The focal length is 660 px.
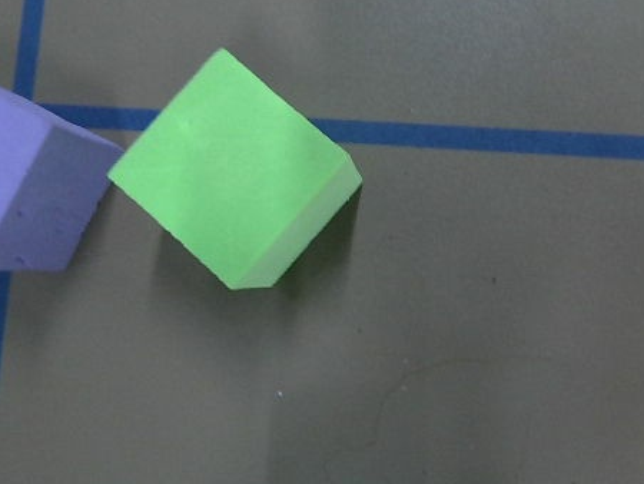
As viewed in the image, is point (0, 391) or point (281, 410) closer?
point (281, 410)

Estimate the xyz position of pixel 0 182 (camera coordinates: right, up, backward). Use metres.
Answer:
(-0.114, 0.021, -0.242)

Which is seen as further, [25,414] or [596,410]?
[25,414]

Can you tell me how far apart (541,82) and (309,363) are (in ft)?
0.50

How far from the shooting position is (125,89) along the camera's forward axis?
29.9 cm

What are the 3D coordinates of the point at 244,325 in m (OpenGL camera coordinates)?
(-0.033, -0.036, -0.284)

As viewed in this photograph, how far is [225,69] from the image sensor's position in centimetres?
22.8

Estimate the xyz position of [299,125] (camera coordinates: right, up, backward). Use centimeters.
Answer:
(-0.7, 3.9, -22.3)

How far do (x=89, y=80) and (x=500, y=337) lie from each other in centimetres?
21.1

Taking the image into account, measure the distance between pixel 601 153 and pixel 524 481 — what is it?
137mm

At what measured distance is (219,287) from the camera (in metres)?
0.29

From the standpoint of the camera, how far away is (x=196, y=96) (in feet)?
0.75

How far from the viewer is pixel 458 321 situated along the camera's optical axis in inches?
10.62

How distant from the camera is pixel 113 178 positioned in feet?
0.76

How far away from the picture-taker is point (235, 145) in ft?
0.74

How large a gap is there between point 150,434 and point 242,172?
0.13m

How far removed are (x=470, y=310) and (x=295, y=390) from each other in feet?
0.26

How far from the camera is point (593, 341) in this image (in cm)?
26.1

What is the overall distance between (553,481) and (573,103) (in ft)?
0.51

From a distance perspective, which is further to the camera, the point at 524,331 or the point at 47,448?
the point at 47,448

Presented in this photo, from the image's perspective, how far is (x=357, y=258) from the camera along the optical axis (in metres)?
0.28
